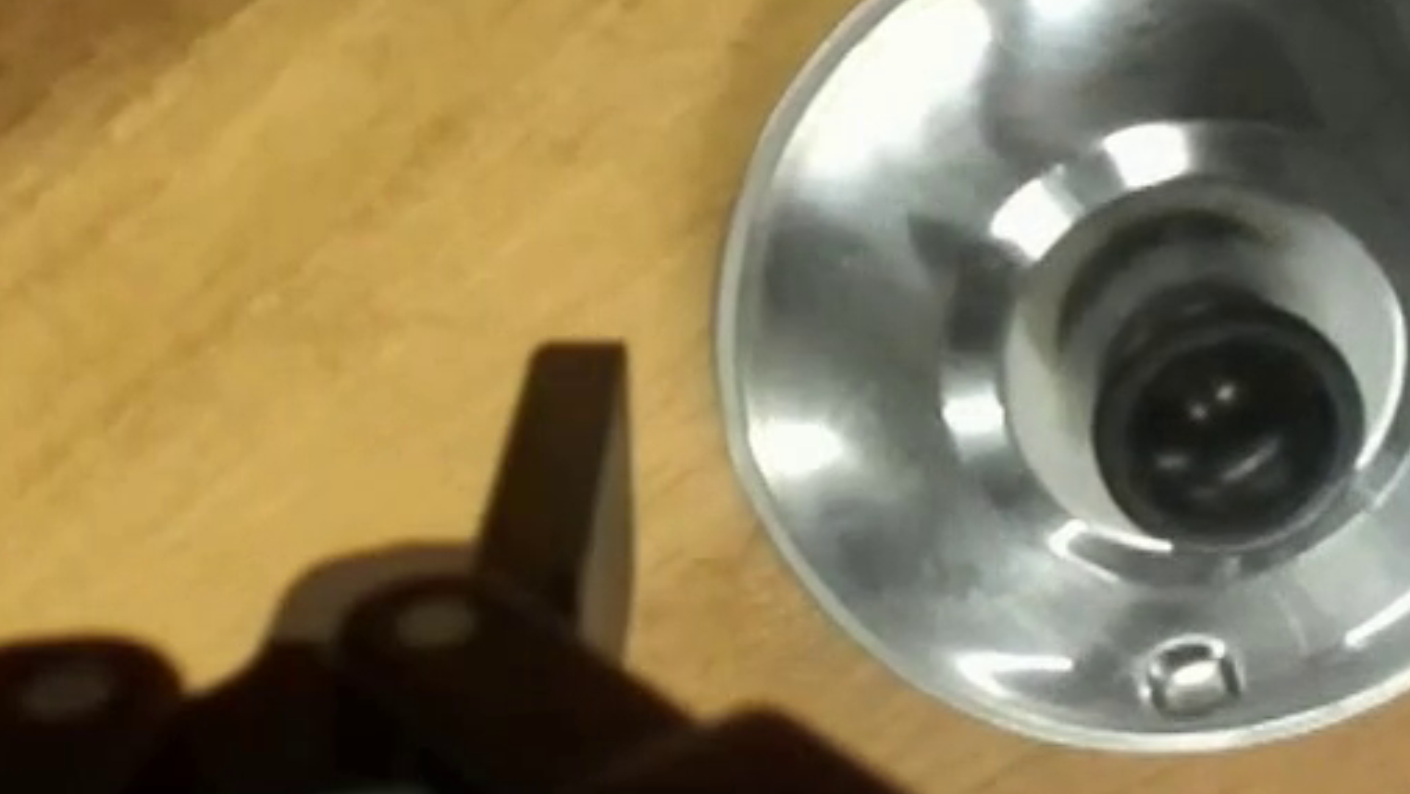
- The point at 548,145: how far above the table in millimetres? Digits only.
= 0
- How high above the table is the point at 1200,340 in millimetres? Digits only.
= 28
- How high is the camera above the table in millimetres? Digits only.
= 202
